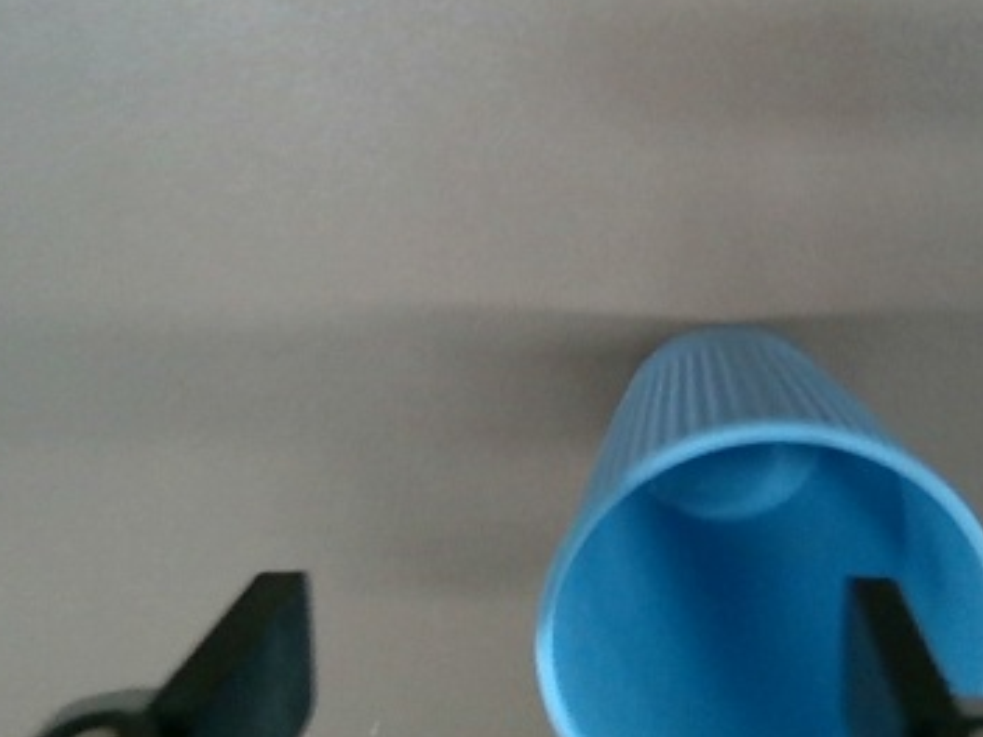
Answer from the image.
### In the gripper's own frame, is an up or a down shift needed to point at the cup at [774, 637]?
Shift down.

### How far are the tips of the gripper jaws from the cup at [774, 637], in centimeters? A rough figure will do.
That's about 8 centimeters.

